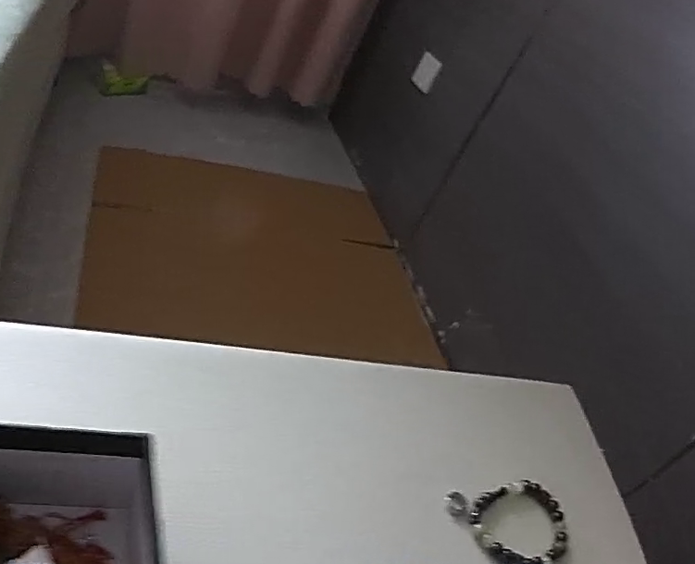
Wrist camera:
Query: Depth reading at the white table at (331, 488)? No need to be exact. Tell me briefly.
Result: About 10 inches from the camera.
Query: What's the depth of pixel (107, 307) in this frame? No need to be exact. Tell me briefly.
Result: Close to 34 inches.
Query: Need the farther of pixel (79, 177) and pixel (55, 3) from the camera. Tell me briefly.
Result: Pixel (79, 177), by depth.
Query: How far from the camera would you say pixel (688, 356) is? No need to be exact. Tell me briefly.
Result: Roughly 25 inches.
